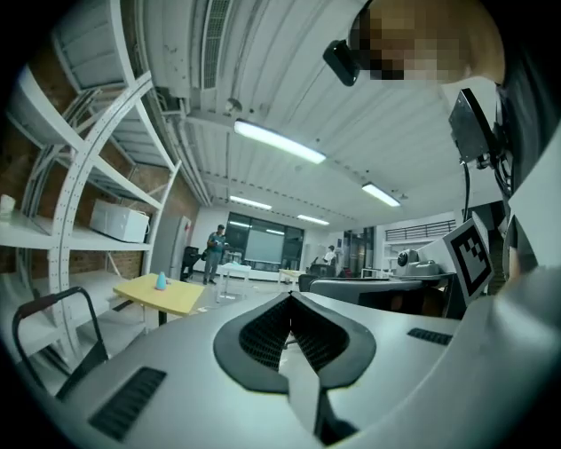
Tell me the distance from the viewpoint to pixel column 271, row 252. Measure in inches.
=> 215.8 in.
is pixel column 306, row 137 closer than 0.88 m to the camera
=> No.
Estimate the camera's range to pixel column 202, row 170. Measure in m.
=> 3.116 m.
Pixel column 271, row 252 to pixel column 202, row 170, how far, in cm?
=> 385.5 cm.
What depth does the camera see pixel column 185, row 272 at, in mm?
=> 2651 mm.
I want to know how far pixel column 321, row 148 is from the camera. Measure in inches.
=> 78.2 in.
